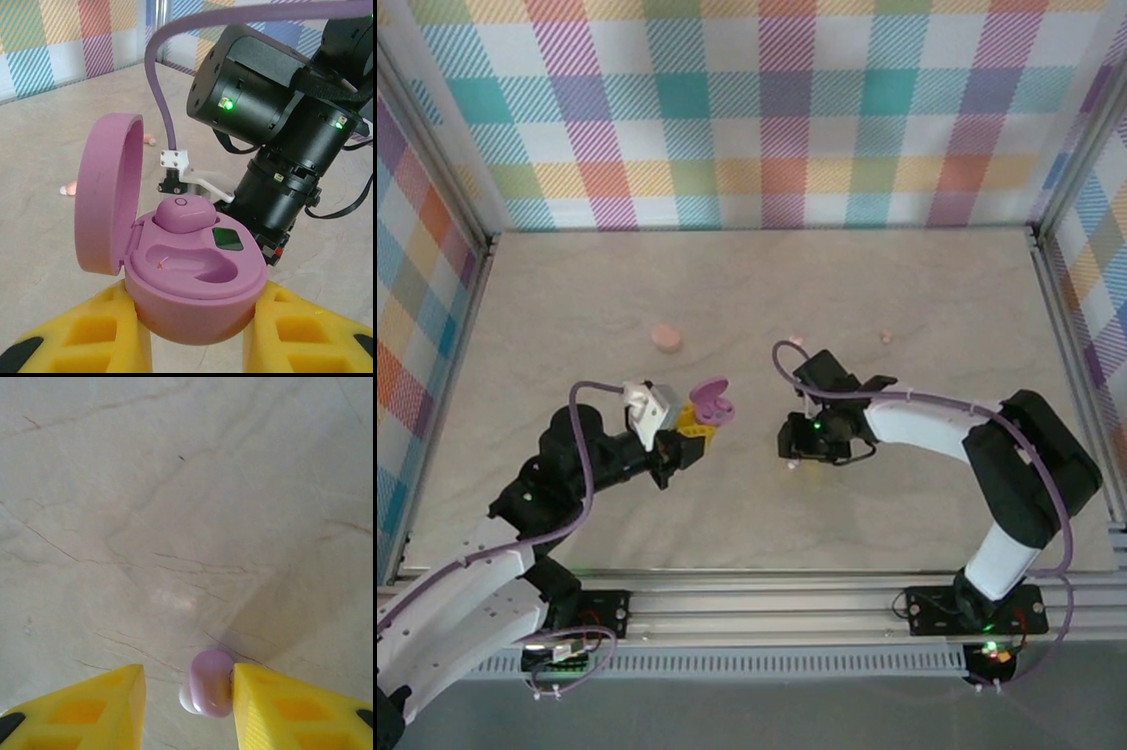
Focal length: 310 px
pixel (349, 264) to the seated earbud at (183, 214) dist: 35.2 centimeters
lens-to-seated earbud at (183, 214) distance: 9.7 centimeters
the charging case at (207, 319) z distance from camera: 6.8 centimeters
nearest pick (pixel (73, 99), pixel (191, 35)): pixel (73, 99)
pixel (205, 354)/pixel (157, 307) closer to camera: pixel (157, 307)
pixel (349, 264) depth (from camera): 37.0 centimeters
